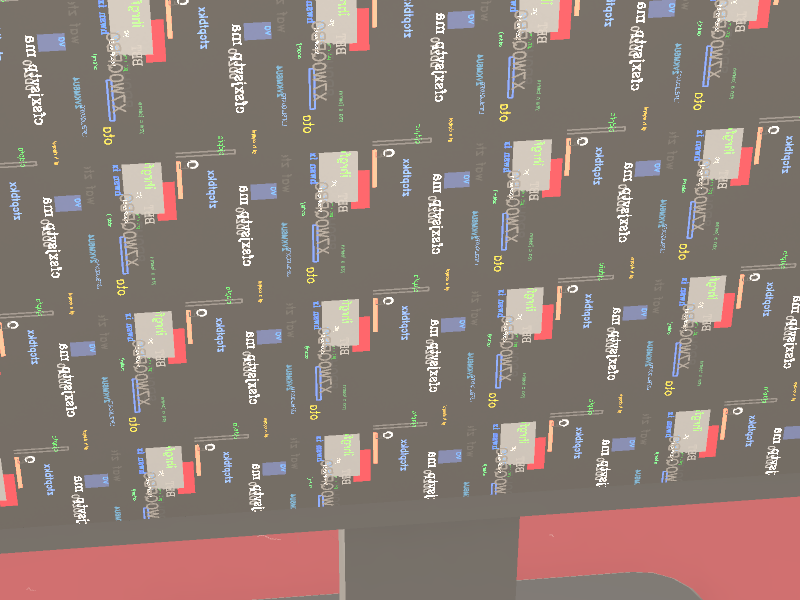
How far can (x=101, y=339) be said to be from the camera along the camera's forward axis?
28.06 inches

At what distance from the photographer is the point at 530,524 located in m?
0.962

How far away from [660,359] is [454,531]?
97 mm

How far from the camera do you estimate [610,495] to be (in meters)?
0.776

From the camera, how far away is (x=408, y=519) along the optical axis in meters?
0.774

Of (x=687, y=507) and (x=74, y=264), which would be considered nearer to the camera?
(x=74, y=264)

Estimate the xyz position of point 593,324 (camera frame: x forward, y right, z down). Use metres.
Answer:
(0.728, 0.056, 0.007)

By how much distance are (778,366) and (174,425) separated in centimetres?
17.8

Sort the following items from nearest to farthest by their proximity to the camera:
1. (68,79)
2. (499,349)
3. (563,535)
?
1. (68,79)
2. (499,349)
3. (563,535)

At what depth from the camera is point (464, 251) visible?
2.314ft

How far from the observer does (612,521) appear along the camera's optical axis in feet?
3.159

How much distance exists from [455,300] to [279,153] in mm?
74

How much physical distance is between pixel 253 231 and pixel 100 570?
286mm

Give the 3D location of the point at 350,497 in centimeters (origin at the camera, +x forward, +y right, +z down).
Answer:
(76.4, -1.5, 6.0)

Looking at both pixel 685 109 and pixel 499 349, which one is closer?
pixel 685 109

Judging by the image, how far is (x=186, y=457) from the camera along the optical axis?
746 millimetres

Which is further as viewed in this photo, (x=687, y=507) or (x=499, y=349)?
(x=687, y=507)

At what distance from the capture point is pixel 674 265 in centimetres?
71.7

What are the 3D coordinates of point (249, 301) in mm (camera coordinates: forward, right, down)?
(709, -42, 0)

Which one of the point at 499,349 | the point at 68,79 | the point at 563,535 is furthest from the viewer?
the point at 563,535

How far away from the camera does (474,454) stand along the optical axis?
2.486ft

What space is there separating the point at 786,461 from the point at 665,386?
0.174ft

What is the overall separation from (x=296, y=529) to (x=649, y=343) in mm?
124
